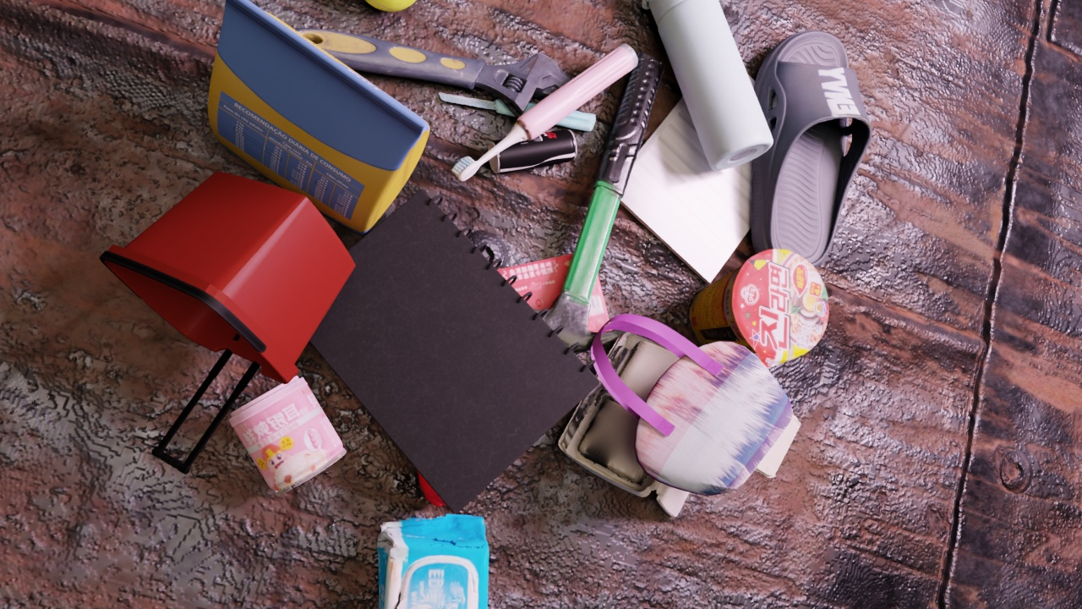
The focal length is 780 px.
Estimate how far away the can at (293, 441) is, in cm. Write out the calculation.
Edge pixels: (263, 394), (312, 477)
Physical size ≈ 7.9 cm
Size in pixels = √((312 - 263)² + (477 - 394)²) = 96 px
Distance = focal length · physical size / size in pixels = 780 · 7.9 / 96 = 64.2 cm
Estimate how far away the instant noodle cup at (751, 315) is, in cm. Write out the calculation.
Edge pixels: (689, 309), (829, 309)
Physical size ≈ 13.4 cm
Size in pixels = 829 - 689 = 140 px
Distance = focal length · physical size / size in pixels = 780 · 13.4 / 140 = 74.7 cm
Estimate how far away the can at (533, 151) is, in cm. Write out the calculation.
Edge pixels: (489, 162), (577, 143)
Physical size ≈ 8.6 cm
Size in pixels = √((577 - 489)² + (162 - 143)²) = 90 px
Distance = focal length · physical size / size in pixels = 780 · 8.6 / 90 = 74.5 cm
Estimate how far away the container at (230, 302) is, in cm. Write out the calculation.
Edge pixels: (153, 452), (347, 278)
Physical size ≈ 19.7 cm
Size in pixels = √((347 - 153)² + (452 - 278)²) = 261 px
Distance = focal length · physical size / size in pixels = 780 · 19.7 / 261 = 58.9 cm
